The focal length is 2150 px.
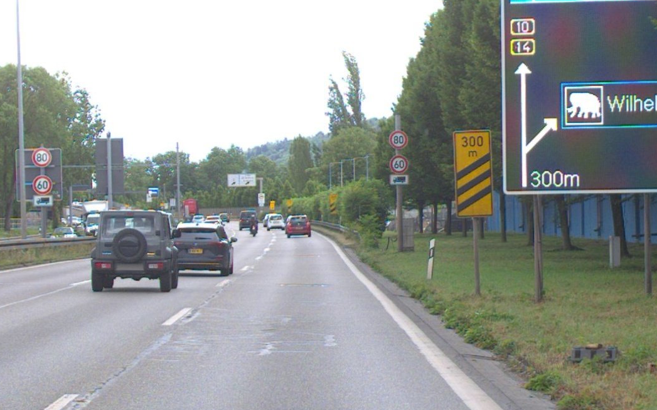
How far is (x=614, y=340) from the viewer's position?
23.6 meters

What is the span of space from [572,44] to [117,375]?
52.7 feet

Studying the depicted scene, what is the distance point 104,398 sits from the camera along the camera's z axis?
1793 centimetres

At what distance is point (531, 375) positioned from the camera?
70.7 feet

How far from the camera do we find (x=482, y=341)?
26.9m

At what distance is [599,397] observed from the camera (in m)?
17.5

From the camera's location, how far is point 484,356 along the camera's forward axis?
24204 millimetres

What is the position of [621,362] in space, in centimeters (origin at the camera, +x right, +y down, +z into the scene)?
(275, 147, 2012)

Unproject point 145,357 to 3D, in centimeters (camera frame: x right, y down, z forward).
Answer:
(-199, 164, 2329)

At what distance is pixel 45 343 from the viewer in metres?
25.4

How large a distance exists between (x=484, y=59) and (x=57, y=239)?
741 inches

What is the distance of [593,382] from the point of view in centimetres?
1879

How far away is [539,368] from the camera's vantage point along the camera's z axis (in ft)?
73.3

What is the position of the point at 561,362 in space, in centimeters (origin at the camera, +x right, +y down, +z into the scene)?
(231, 155, 2128)

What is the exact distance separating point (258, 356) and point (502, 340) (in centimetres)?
383
